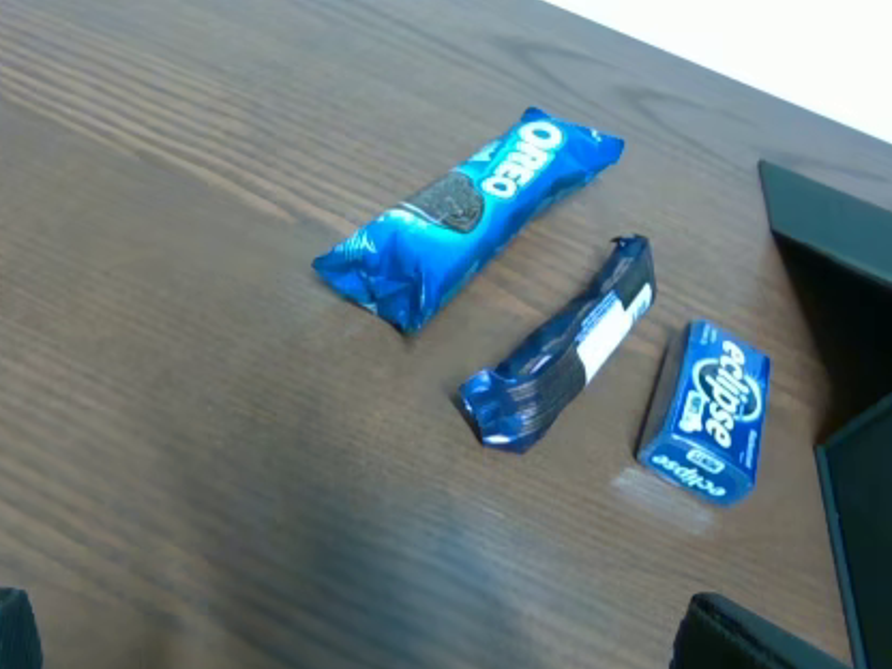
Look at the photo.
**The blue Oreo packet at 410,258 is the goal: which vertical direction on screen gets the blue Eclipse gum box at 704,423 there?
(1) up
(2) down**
1

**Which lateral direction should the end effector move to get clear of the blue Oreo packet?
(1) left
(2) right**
1

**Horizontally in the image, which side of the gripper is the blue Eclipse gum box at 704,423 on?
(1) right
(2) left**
1

